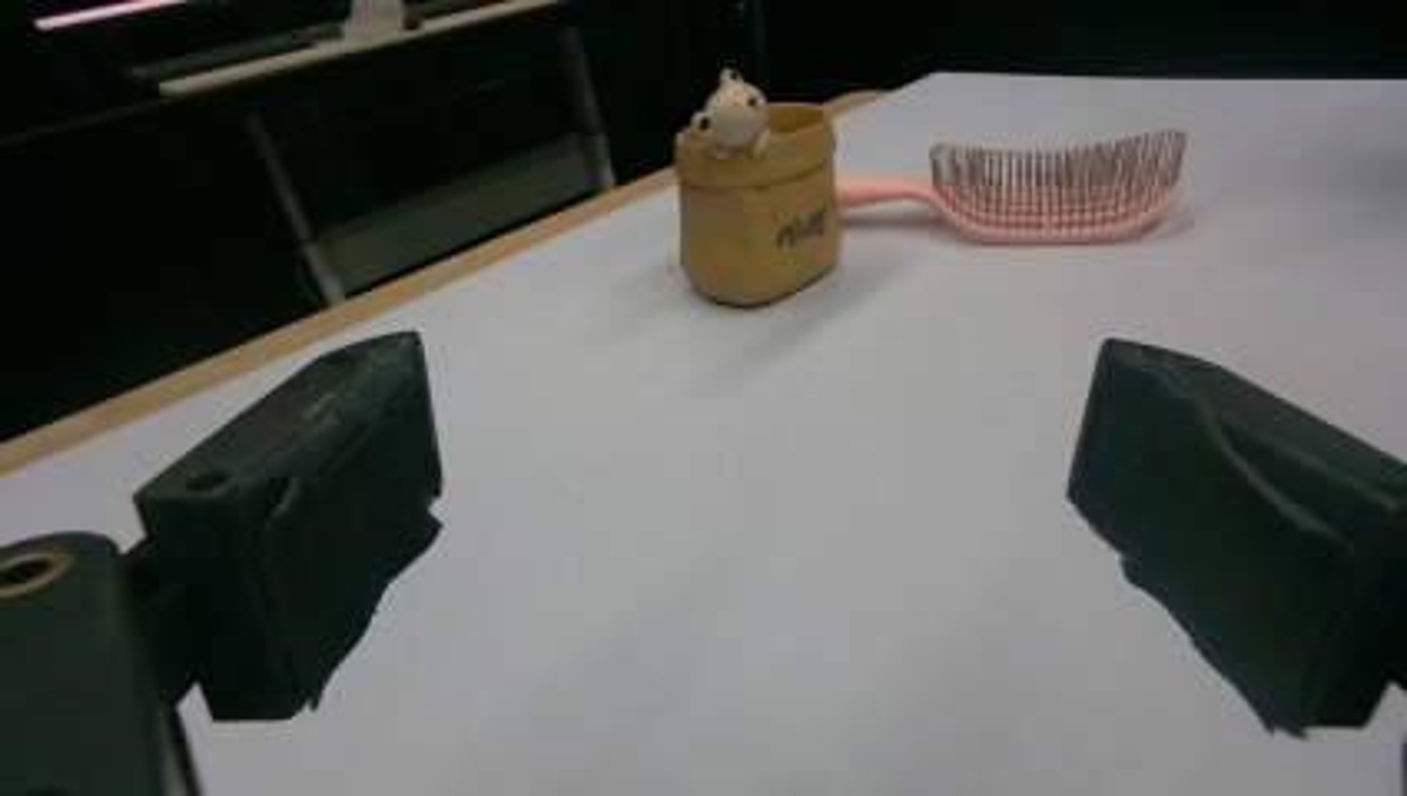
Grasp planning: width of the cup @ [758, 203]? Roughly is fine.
8 cm
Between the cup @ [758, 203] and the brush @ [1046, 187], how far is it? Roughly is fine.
16 cm
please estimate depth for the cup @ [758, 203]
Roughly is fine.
33 cm
